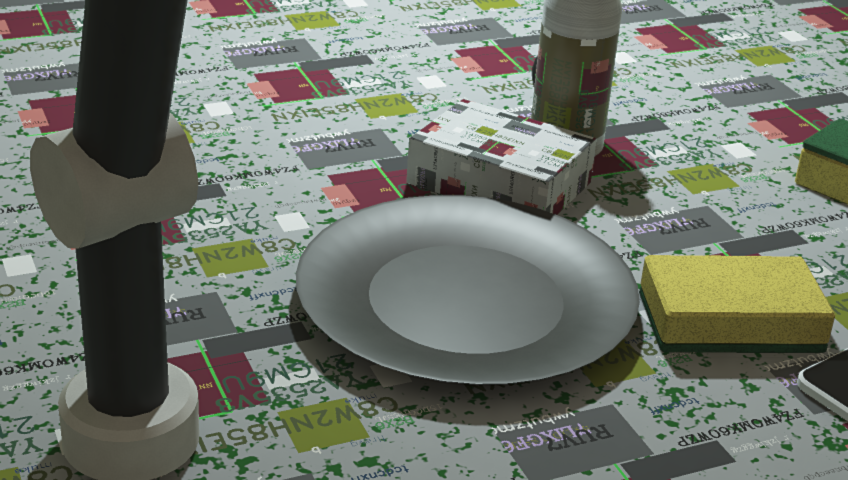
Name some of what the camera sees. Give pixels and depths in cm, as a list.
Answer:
- sponge (735, 304): 85.2 cm

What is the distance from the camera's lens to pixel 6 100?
1096 millimetres

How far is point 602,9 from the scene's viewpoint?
1.01 m

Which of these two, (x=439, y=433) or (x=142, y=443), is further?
(x=439, y=433)

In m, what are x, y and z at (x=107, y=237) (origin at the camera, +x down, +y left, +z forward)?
(-0.001, 0.149, 0.659)

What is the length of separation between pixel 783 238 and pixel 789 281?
0.11 meters

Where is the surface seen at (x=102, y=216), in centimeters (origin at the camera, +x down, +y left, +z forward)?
(-1.1, 14.7, 64.1)

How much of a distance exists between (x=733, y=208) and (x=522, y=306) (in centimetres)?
21.9

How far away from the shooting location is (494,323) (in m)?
0.86

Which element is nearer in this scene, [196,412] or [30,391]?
[196,412]

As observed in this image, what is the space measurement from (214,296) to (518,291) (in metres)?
0.19

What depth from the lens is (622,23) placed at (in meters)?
1.30

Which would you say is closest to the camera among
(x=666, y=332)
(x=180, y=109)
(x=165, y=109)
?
(x=165, y=109)

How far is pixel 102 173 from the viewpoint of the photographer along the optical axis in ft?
2.09

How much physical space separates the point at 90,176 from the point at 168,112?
0.149ft

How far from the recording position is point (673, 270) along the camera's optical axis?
2.891 ft

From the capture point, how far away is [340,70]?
3.871 ft

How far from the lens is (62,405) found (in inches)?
28.59
